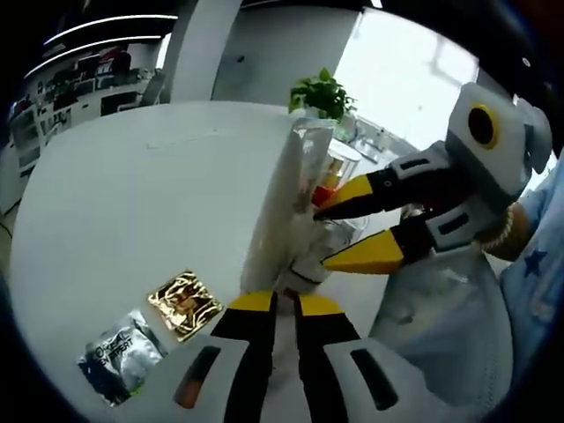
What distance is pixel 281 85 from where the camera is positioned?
240.4 centimetres

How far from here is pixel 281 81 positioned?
237.1 centimetres

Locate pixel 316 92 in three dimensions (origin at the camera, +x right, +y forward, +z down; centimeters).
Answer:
(17.2, 86.8, -65.1)

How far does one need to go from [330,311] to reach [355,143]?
45.75 inches

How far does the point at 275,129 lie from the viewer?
29.10 inches

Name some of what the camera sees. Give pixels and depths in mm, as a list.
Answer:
- table [132, 194]: 239 mm

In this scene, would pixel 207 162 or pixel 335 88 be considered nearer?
pixel 207 162

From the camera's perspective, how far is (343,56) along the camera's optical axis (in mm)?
1773

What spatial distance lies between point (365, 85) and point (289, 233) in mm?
2558

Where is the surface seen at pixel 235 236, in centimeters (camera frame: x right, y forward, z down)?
(-6.9, 25.3, 3.4)

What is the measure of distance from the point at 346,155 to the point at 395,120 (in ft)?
7.82

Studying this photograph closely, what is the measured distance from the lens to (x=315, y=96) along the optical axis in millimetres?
885

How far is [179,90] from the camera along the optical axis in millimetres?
1901

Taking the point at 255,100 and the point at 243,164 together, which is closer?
the point at 243,164

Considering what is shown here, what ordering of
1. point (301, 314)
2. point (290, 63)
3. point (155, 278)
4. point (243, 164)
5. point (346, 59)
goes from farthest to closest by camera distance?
point (290, 63)
point (346, 59)
point (243, 164)
point (155, 278)
point (301, 314)

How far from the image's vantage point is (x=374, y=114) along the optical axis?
1933 millimetres

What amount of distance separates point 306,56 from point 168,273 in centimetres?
298.7

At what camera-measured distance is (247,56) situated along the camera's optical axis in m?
2.38
